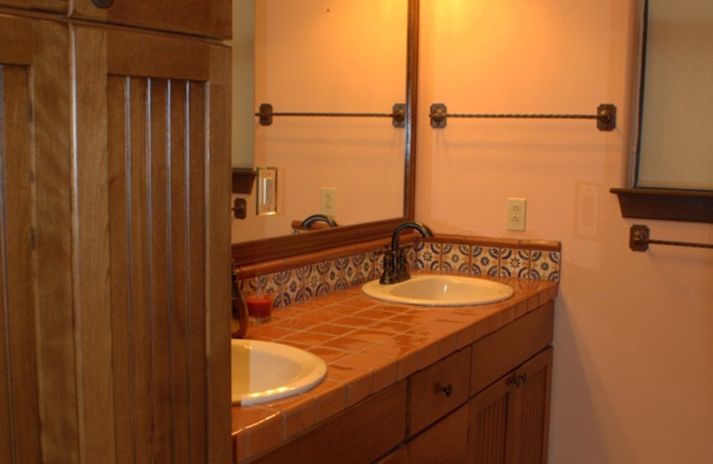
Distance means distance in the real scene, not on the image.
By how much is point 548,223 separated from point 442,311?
610mm

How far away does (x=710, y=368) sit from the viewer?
7.75ft

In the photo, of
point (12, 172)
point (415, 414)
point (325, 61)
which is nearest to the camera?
point (12, 172)

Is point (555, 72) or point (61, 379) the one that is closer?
point (61, 379)

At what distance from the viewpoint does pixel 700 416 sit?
239 centimetres

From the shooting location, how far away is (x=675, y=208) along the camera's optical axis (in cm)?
233

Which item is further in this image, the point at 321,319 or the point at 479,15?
the point at 479,15

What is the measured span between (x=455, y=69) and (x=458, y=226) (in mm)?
499

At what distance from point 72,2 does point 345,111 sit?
1.69 m

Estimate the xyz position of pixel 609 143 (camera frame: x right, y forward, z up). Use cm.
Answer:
(73, 243, 26)

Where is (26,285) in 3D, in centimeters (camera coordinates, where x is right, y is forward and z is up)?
(-30, 77, -5)

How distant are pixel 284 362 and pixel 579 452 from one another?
136cm

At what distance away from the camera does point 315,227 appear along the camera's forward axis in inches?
90.4

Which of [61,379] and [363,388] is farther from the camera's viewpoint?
[363,388]

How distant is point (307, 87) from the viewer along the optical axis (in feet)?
7.38

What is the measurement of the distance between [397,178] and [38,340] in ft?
6.39

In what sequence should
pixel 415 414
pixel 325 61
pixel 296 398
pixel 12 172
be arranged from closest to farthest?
pixel 12 172 → pixel 296 398 → pixel 415 414 → pixel 325 61

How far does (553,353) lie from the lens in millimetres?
2568

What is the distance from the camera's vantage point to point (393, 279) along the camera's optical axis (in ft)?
7.93

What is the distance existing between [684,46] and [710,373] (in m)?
0.92

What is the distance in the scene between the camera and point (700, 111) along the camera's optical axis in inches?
91.1

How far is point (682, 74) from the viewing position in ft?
7.64

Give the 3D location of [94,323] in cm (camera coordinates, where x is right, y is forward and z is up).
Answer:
(-26, 82, -9)
